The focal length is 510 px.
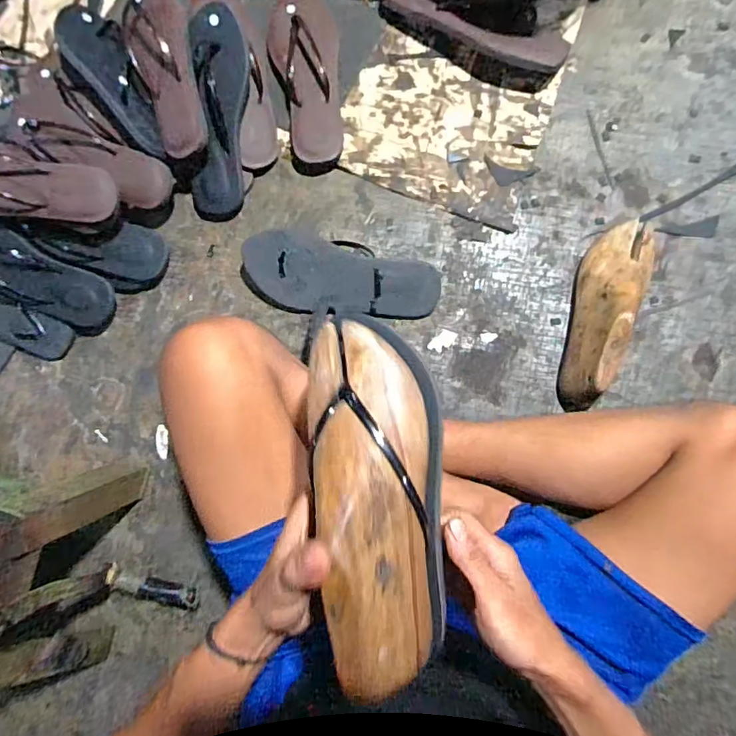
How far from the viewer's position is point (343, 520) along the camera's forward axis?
30.6 centimetres

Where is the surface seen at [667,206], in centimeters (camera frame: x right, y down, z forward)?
(39.5, -21.3, 67.7)

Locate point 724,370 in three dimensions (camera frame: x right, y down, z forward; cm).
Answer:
(44.6, 0.4, 64.3)

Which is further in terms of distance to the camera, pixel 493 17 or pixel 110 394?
pixel 110 394

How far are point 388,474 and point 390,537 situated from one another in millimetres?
39

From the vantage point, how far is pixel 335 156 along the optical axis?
713mm

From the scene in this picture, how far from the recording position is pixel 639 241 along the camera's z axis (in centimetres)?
65.4

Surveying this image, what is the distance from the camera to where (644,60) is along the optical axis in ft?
2.281

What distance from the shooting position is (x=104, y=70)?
0.694 m

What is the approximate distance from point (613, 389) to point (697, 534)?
0.245 meters

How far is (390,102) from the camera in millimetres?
714

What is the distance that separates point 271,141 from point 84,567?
0.642 metres

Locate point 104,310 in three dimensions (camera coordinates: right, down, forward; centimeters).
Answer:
(-37.3, -8.2, 72.8)

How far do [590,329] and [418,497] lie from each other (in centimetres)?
38.1

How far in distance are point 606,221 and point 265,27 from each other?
0.548 meters

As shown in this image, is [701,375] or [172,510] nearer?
[701,375]

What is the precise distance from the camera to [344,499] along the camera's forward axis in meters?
0.313

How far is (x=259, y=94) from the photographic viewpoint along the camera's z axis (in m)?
0.722

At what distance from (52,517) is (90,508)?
0.061 metres

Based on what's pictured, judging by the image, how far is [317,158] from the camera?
28.01 inches

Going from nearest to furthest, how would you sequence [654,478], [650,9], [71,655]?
[654,478], [71,655], [650,9]

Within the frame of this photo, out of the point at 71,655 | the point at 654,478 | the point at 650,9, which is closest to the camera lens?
the point at 654,478

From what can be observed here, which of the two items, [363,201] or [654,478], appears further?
[363,201]
